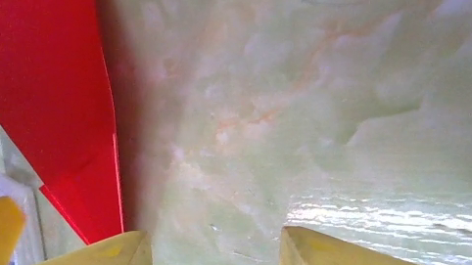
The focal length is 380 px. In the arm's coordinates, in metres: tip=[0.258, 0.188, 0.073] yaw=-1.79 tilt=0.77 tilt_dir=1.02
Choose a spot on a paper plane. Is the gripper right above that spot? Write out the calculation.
Paper plane: pixel (39, 78)
Going straight down, the gripper lands at: (328, 171)
Error right in the image ≈ -0.133 m
Error up in the image ≈ 0.028 m
Image right, in the arm's axes = (cos(yaw), sin(yaw)) = (cos(-1.79), sin(-1.79)) = (-0.217, -0.976)
Image up, in the arm's axes = (-sin(yaw), cos(yaw)) = (0.976, -0.217)
Move = error right × image right + error up × image up = -0.133 × (-0.217, -0.976) + 0.028 × (0.976, -0.217) = (0.056, 0.124) m
Goal = tip + move = (0.258, 0.188) + (0.056, 0.124) = (0.314, 0.312) m
Length of the move = √(0.056² + 0.124²) = 0.136 m
Lined up (within 0.02 m)? 0.136 ≥ 0.02, so no
